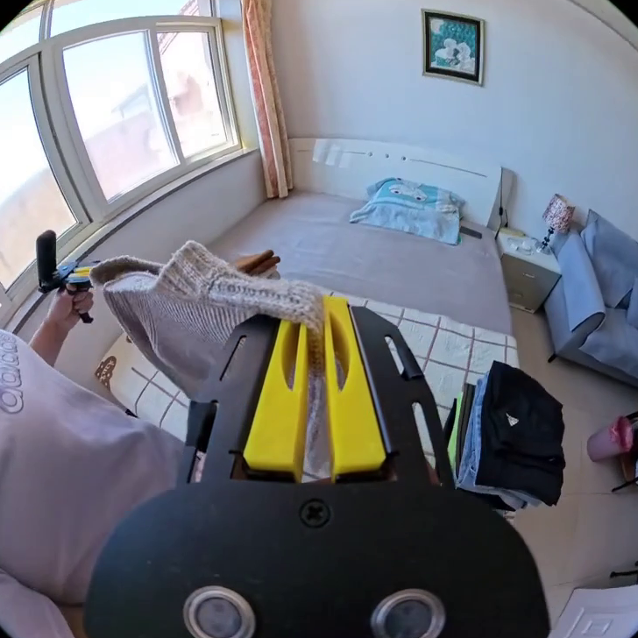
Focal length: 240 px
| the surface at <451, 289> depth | 1.38 meters |
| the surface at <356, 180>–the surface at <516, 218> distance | 1.70 meters |
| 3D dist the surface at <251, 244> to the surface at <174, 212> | 0.67 meters |
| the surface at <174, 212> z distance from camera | 1.56 meters |
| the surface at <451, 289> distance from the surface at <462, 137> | 1.55 meters |
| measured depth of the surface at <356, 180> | 2.26 meters |
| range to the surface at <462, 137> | 1.59 meters |
